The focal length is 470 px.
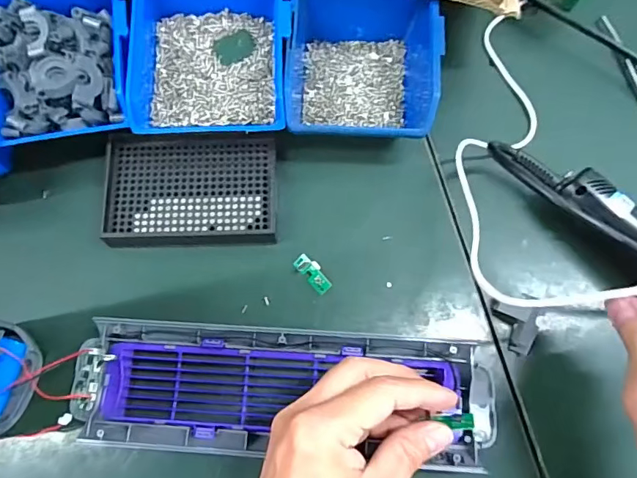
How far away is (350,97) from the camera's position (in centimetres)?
40.1

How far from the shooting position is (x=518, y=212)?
15.59 inches

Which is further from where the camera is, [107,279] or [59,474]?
[107,279]

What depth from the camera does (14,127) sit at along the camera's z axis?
362 mm

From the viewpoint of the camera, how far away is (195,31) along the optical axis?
402 millimetres

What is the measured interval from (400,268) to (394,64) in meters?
0.179

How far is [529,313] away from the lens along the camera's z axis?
1.132ft

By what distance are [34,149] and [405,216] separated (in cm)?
31.5

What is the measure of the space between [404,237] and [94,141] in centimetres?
26.3

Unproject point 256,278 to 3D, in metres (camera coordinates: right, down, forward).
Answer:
(-0.049, 0.032, 0.363)

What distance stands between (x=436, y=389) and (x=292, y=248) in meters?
0.159

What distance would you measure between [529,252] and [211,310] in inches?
10.16

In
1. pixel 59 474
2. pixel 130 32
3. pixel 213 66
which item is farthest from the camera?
pixel 213 66

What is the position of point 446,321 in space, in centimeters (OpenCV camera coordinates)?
(9.5, 6.2, 35.7)

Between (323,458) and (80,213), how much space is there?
0.287m

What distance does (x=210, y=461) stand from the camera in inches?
12.62

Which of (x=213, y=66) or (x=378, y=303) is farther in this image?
(x=213, y=66)

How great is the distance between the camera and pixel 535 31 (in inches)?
17.26

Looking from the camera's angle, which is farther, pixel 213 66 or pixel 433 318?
pixel 213 66

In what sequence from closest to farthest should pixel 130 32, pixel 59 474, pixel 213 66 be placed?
pixel 59 474 < pixel 130 32 < pixel 213 66

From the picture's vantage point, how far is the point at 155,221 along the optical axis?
0.366 m

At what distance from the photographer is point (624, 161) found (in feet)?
1.350

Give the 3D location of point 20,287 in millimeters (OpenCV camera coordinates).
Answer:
(-263, 42, 393)
